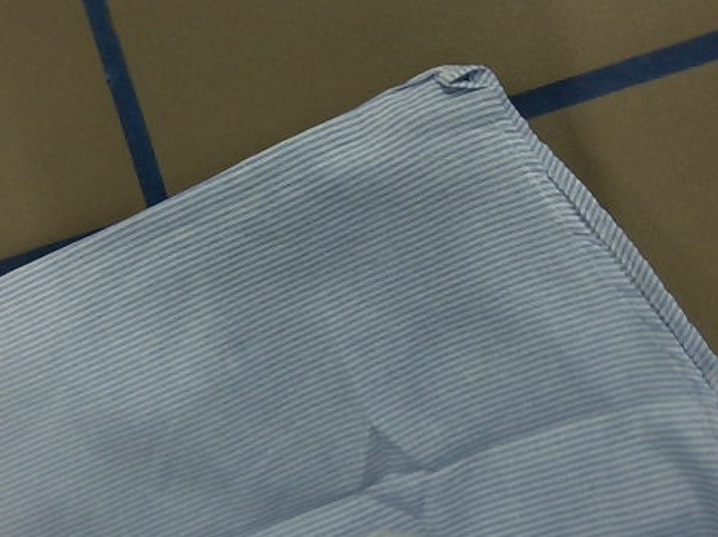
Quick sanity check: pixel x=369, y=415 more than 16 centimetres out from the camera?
Yes.

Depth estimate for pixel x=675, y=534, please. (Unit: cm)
25.0 centimetres.

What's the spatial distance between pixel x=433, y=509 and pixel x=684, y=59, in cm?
18.6 centimetres.

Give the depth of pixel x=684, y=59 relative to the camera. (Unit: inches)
9.7 inches.

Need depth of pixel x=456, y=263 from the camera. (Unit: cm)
26.3 centimetres.

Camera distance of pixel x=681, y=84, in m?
0.248 metres.

